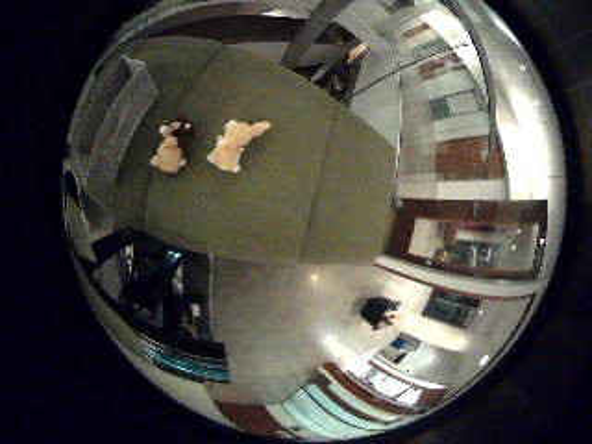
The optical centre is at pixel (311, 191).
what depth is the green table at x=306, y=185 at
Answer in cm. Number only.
50.9
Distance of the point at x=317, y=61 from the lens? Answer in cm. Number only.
468.7
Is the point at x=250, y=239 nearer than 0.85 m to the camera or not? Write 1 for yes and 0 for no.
1
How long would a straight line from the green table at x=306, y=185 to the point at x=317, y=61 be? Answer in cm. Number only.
685.9
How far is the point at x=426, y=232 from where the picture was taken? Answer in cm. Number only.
200.8
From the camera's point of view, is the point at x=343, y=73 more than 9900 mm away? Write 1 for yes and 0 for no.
0
